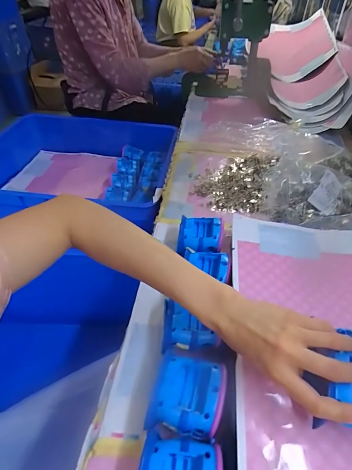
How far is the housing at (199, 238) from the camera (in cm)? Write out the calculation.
Opposite edges: (178, 235), (221, 235)
Physical span ≈ 8.3 cm
Span in pixels = 221 - 178 = 43 px
Focal length ≈ 280 px
Distance from the camera = focal length · physical span / span in pixels = 280 · 8.3 / 43 = 54.0 cm
